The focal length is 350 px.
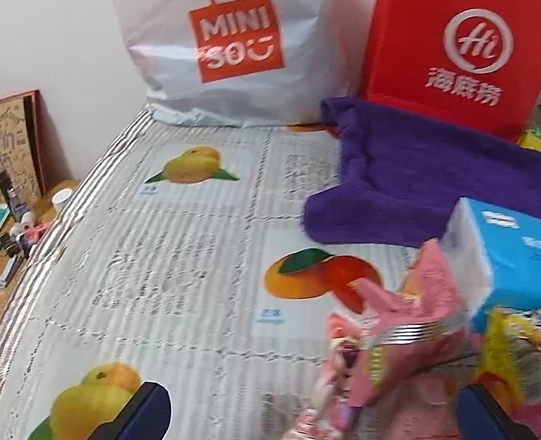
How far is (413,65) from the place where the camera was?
1.192 feet

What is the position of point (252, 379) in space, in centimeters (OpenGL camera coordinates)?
(-1.1, -8.6, -17.7)

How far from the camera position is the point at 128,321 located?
203 millimetres

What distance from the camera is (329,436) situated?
5.41 inches

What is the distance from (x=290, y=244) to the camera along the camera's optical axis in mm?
258

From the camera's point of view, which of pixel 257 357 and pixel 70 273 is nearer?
pixel 257 357

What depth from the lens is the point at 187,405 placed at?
0.16 m

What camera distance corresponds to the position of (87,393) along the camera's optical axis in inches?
6.45

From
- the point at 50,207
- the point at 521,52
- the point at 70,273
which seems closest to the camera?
the point at 70,273

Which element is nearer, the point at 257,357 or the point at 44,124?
the point at 257,357

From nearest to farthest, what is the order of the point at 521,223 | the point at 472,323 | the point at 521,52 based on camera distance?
the point at 472,323 < the point at 521,223 < the point at 521,52

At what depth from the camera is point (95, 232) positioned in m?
0.27

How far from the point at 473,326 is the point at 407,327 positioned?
65 millimetres

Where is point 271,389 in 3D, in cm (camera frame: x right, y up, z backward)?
(-0.1, -9.0, -17.3)

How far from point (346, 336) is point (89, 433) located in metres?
0.15

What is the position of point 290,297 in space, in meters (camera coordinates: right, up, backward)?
(0.012, -0.050, -0.220)

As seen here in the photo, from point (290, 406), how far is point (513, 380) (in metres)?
0.11

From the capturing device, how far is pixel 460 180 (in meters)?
0.35

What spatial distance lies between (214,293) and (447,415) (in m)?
0.16

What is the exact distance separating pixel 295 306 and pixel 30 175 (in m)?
0.63

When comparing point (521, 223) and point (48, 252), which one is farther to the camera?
point (48, 252)

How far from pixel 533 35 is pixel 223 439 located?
1.636ft

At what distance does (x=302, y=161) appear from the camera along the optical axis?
1.138ft
